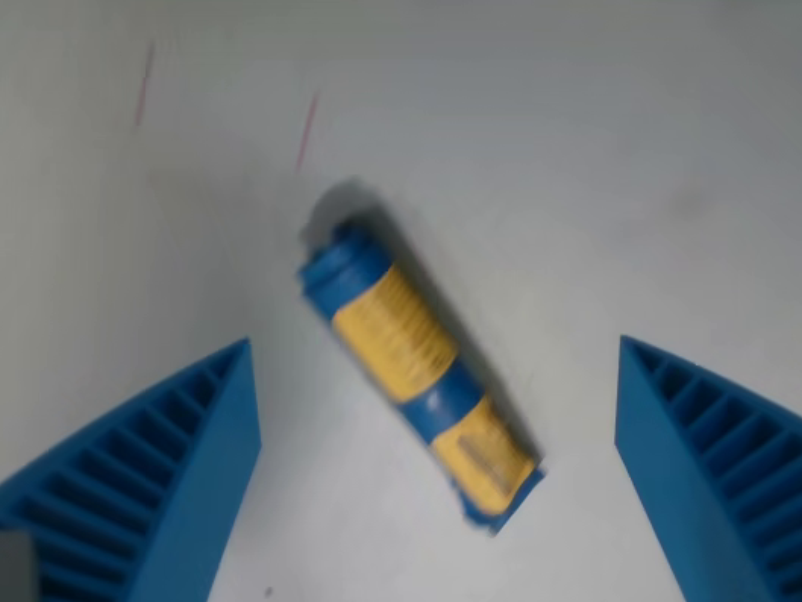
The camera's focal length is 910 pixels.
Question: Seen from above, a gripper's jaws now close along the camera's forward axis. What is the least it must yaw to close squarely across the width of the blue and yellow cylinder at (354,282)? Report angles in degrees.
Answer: Approx. 56 deg

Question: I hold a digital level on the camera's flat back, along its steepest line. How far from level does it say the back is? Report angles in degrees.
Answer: Approx. 20 deg

